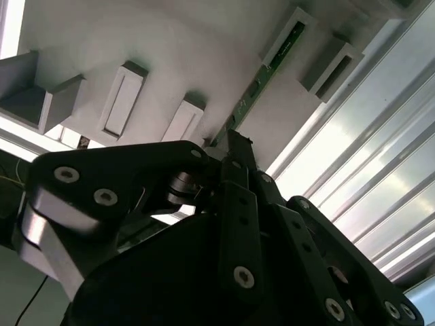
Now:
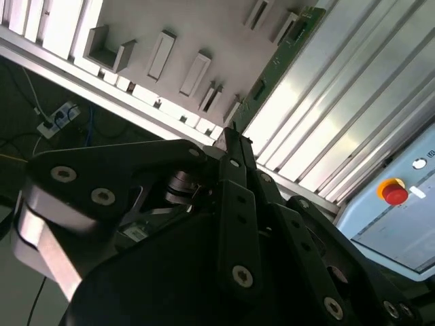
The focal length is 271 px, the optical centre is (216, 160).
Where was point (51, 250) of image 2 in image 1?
on the gripper
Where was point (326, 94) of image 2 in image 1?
[379, 159]
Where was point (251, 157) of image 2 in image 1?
on the gripper
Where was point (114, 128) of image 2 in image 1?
hidden
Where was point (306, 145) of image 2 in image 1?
[341, 223]
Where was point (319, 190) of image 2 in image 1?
hidden
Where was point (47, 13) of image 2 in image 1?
out of view
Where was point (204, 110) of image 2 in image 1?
hidden
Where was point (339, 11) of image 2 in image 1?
[417, 37]
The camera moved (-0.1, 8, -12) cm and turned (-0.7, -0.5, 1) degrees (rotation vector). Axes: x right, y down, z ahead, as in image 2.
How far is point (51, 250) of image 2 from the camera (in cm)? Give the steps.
Same point in image 1: it moves with the camera, so can't triangulate
Depth by eye ≈ 7.1 cm
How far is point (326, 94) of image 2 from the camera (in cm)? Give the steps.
Same point in image 1: (379, 159)
Lens distortion: small
With the camera's turn undone = (379, 159) rotated by (0.7, 0.5, -1) degrees = (382, 153)
Shift in y = 153 - 94 = 59 px
Pixels from centre = 153 - 160 = -7 px
Depth = (focal length * move down - pixels from centre * move ahead) / shift = (271 * 8 - (-7) * (-12)) / 59 = (2168 - 84) / 59 = 2084 / 59 = 35.3 cm
